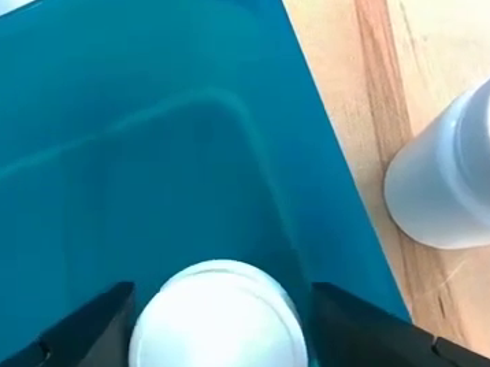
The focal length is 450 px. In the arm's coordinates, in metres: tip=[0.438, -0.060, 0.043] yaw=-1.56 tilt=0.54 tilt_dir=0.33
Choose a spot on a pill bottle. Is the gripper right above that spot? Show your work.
Pill bottle: at (218, 356)
Going straight down, the gripper lands at: (233, 306)
Offset right in the picture: about -0.001 m
Offset up in the picture: about -0.009 m
Picture right, in the arm's axes = (cos(yaw), sin(yaw)) = (cos(-1.56), sin(-1.56)) = (0.011, -1.000)
Picture up, in the arm's axes = (-sin(yaw), cos(yaw)) = (1.000, 0.011)
Move = offset right * picture right + offset up * picture up = -0.001 * (0.011, -1.000) + (-0.009) * (1.000, 0.011) = (-0.009, 0.001) m
Goal = tip + move = (0.438, -0.060) + (-0.009, 0.001) = (0.429, -0.059) m
Length of the move = sqrt((-0.009)^2 + 0.001^2) = 0.009 m
Lined up (within 0.02 m)? 0.009 < 0.02, so yes
